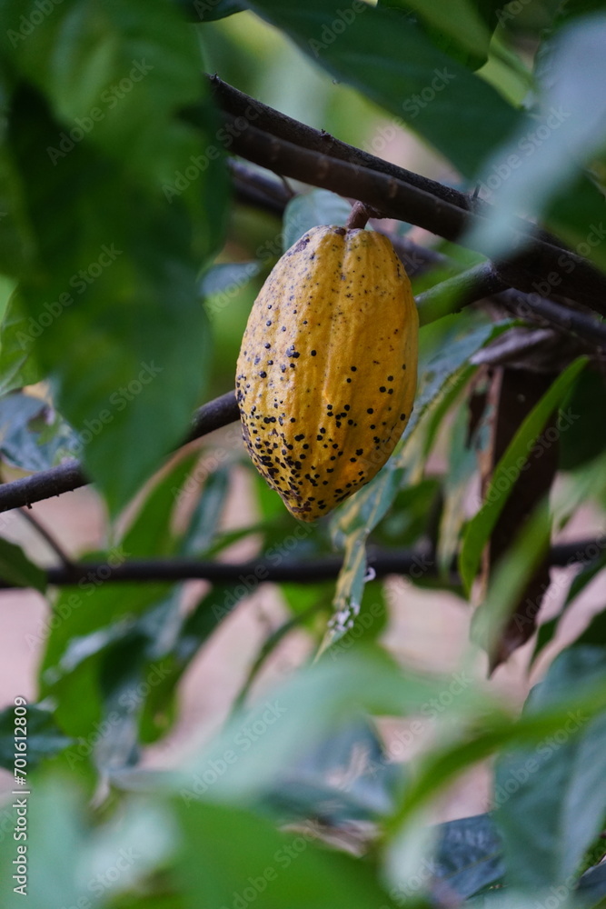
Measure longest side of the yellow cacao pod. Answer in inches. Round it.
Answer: 5 inches
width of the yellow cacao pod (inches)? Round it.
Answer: 3 inches
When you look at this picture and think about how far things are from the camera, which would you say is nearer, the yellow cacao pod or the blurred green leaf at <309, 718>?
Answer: the blurred green leaf
